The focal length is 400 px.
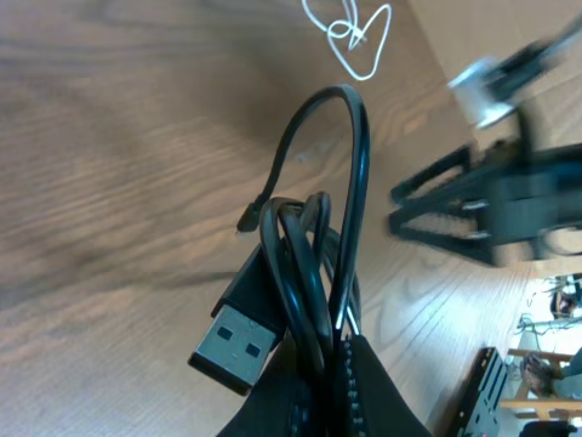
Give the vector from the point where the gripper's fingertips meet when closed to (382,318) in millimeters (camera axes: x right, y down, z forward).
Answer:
(115, 99, 420)

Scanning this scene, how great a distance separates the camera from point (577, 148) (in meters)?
0.249

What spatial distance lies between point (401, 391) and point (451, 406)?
4.74 inches

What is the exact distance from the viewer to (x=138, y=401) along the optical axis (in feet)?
1.041

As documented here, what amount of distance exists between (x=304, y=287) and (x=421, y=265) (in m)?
0.557

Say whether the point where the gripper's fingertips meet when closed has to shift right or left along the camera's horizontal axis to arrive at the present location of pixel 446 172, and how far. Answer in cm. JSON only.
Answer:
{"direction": "right", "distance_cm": 12.6}

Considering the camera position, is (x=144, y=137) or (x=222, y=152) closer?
(x=144, y=137)

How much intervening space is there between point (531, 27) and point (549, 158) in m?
0.641

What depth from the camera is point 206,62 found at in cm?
44.7

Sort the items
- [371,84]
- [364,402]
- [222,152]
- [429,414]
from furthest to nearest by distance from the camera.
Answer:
[371,84], [429,414], [222,152], [364,402]

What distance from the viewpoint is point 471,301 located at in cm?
66.9

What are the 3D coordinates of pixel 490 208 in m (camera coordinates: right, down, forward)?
(0.126, -0.006, 0.238)

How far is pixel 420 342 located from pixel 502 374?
0.683ft

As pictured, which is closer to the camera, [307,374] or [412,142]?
[307,374]

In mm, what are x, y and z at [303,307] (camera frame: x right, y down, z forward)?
(3, 20, 88)

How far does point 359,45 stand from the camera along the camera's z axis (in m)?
0.659

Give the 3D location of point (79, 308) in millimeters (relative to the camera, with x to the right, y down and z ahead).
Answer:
(-159, 68, 310)

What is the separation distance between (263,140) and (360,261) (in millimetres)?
201

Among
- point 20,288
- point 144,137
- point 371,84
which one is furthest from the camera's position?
point 371,84

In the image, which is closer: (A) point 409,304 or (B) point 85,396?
(B) point 85,396

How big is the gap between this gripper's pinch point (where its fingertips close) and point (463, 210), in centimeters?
19.1

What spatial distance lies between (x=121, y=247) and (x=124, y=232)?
0.013m

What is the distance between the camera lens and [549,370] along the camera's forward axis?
1.964 m

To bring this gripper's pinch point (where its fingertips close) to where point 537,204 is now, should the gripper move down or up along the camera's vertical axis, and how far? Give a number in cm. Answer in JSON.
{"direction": "up", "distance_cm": 4.3}

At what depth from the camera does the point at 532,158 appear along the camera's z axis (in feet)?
0.814

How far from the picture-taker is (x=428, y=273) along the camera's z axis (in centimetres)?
61.0

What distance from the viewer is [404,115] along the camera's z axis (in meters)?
0.693
